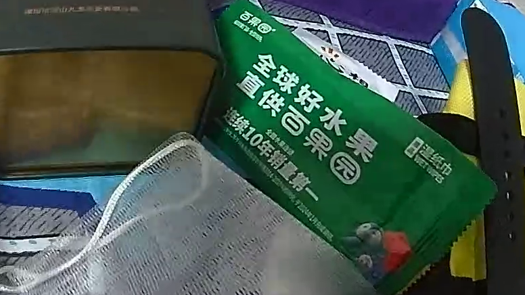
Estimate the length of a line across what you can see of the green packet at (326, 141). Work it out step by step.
Physical size ≈ 4.6 cm
Edge pixels: (276, 201), (370, 91)
Size in the image = sqrt((370 - 276)^2 + (201 - 91)^2) = 145 px
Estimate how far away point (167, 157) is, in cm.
13.7
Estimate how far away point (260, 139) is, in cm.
13.8
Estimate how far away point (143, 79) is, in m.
0.108
